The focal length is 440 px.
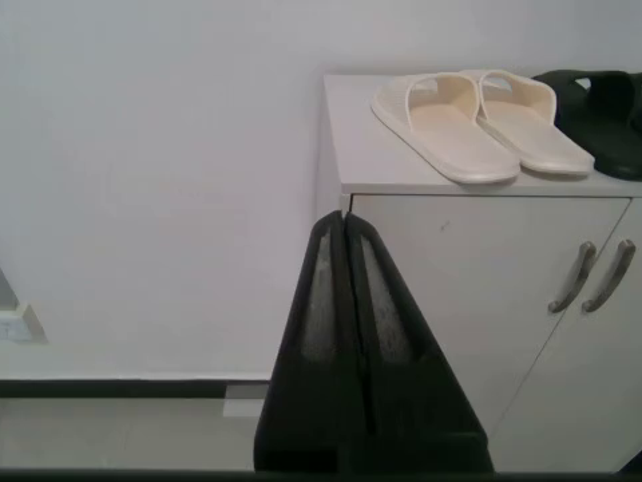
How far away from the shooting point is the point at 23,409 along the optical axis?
0.74 metres

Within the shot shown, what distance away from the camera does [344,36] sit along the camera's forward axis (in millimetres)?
440

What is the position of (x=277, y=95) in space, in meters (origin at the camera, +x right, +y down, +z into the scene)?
(-0.048, -0.156, 0.468)

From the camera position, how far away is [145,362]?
721 millimetres

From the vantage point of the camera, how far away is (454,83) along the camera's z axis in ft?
1.13

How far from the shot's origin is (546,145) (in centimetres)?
31.3

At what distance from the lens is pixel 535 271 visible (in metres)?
0.34

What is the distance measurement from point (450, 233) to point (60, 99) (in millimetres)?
416

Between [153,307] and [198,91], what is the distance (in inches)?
13.31

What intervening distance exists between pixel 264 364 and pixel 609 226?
56.9cm

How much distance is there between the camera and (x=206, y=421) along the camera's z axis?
0.76 metres

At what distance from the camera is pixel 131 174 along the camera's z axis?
19.98 inches

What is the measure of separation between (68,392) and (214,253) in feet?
1.38

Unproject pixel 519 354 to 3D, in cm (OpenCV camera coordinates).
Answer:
(18.7, 10.7, 41.6)

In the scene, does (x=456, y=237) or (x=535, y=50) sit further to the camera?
(x=535, y=50)

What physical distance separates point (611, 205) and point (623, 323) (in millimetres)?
147

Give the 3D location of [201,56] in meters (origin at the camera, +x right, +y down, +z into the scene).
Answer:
(-0.122, -0.187, 0.438)

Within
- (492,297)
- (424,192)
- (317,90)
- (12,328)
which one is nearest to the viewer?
(424,192)

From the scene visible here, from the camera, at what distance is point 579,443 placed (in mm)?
547

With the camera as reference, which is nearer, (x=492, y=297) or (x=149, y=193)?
(x=492, y=297)

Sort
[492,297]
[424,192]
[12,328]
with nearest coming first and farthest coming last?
1. [424,192]
2. [492,297]
3. [12,328]

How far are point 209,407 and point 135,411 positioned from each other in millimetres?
128

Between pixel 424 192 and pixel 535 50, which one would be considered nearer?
pixel 424 192
